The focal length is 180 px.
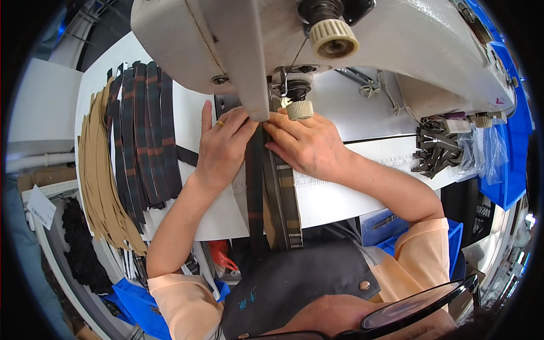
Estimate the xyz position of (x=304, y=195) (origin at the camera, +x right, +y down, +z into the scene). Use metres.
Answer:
(0.045, 0.033, 0.258)

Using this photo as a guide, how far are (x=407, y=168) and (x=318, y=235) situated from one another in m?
0.256

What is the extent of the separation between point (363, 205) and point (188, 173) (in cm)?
29.0

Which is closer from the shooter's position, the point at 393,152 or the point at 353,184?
the point at 353,184

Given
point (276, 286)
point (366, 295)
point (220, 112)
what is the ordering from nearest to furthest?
point (366, 295) → point (276, 286) → point (220, 112)

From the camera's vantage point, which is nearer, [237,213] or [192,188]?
[192,188]

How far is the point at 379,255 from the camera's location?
0.260 meters

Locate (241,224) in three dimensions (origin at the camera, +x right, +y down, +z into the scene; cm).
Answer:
(-5.1, 7.9, 26.2)

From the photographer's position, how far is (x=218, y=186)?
0.221 metres

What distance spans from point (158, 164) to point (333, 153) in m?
0.264

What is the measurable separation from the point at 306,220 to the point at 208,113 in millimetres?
210

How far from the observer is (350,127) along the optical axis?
0.246m

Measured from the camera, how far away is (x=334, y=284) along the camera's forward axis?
0.630ft

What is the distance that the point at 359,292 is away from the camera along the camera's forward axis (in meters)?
0.167

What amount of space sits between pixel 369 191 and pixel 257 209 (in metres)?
0.163

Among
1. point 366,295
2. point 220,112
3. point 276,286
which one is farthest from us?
point 220,112

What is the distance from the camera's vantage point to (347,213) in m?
0.262

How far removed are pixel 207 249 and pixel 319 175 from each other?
0.455 meters

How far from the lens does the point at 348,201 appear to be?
0.855 feet

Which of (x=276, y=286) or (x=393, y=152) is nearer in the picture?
(x=276, y=286)

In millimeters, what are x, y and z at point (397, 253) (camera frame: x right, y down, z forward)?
(221, 143, 231)

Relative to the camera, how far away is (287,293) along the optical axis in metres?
0.198

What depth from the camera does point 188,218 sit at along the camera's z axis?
21.7 cm
